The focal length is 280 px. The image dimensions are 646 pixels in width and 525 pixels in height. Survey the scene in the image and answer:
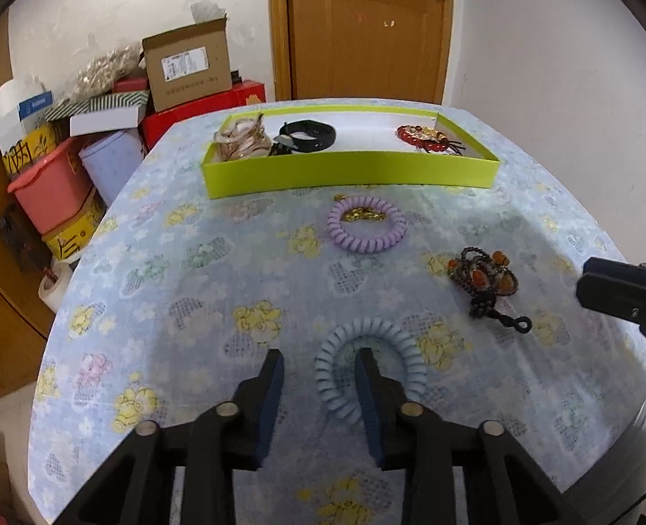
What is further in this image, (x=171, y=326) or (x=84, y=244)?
(x=84, y=244)

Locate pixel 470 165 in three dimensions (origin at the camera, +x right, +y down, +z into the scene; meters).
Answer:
(0.138, -0.093, 0.222)

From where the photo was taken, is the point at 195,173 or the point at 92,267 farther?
the point at 195,173

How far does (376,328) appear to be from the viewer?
13.4 cm

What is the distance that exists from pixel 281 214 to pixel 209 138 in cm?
22.8

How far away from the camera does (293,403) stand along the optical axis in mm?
111

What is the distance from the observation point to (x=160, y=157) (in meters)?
0.307

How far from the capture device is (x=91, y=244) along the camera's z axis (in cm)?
19.0

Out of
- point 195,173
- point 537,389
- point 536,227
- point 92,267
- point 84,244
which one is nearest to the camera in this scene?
point 537,389

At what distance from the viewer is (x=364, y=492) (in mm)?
82

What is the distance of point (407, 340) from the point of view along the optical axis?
5.02 inches

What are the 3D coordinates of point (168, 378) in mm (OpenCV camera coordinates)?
(-79, 58, 116)

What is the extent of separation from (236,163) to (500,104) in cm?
140.2

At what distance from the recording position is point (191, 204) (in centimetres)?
21.9

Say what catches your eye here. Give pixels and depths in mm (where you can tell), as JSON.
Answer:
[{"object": "lime green tray", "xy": [349, 174], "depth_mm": 222}, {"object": "pink tub", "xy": [52, 192]}, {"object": "light blue coil hair tie", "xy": [407, 349]}, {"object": "purple coil tie", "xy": [367, 226]}, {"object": "black band", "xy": [309, 134]}, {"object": "wooden door", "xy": [367, 35]}]

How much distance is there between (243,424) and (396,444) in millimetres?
45

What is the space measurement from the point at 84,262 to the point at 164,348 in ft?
0.461

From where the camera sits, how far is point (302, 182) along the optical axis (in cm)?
22.4
